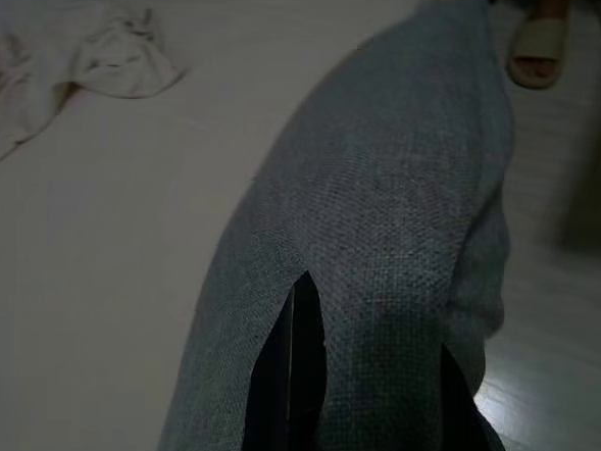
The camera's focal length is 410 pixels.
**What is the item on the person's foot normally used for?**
It is normally worn to cover and protect the foot while walking.

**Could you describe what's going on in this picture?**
In a dimly lit space, a large piece of grey woven fabric stretches up from the dark gripper tips at the bottom of the view. It lies partly over a broad pale surface, where a crumpled light-coloured cloth rests at the upper left. At the upper right, part of a foot in a light sandal or slipper is visible on the floor.

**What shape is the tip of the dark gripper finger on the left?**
It tapers upward to a narrow point.

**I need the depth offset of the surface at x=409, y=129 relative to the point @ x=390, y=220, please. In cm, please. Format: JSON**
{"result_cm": 3.1}

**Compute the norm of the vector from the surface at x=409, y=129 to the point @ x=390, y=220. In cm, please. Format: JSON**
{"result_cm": 4.2}

